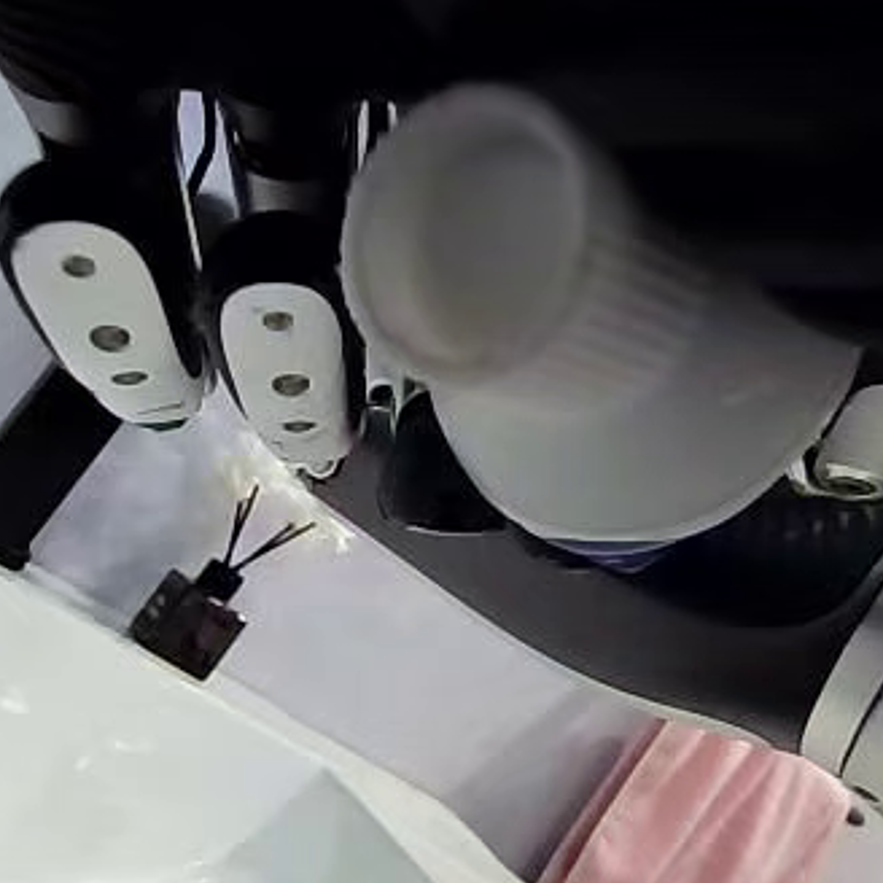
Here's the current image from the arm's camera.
### Estimate the white cap's real width, not how big it looks in the image.
a) 5 mm
b) 46 mm
c) 10 mm
d) 21 mm
b)

### Tell me how far into the scene the white cap sits, measured from the camera.
a) 118 mm
b) 61 mm
b)

